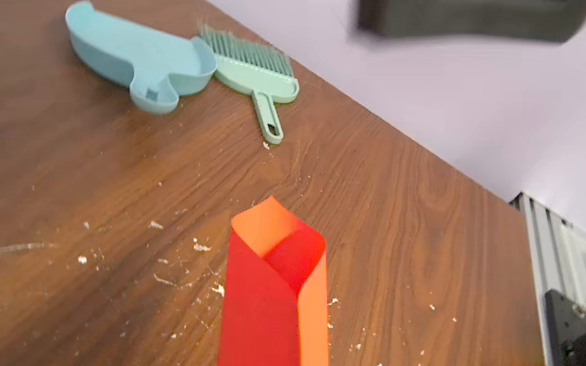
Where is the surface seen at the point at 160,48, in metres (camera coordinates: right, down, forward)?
(-0.142, -0.131, 0.453)

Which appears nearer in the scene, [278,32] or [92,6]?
[92,6]

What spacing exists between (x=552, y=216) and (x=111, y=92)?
60.8cm

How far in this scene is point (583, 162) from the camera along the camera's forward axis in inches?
22.85

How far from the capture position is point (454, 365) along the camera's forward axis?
0.325m

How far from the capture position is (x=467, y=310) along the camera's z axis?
14.97 inches

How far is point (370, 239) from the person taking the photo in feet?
1.288

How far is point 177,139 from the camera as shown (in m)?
0.373

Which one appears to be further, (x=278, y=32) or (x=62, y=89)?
(x=278, y=32)

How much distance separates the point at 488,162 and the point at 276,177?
38.5cm

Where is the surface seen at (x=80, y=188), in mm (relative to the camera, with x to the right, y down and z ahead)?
(-152, 5, 292)

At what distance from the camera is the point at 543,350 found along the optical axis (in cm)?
39.0

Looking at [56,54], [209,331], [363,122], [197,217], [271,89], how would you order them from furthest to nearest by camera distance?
[363,122]
[271,89]
[56,54]
[197,217]
[209,331]

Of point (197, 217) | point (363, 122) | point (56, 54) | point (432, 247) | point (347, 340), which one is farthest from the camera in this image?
point (363, 122)

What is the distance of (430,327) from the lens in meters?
0.344

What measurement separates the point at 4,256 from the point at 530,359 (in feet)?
1.405

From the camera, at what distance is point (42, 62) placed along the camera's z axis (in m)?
0.368

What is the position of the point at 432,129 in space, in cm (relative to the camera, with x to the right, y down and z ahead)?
(21.0, -7.2, 63.0)

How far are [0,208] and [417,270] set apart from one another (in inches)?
13.32

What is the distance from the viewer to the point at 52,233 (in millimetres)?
258

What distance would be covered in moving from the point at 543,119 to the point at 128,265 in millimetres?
564

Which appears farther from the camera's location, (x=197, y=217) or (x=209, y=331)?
(x=197, y=217)

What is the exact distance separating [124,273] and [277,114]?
0.254 m
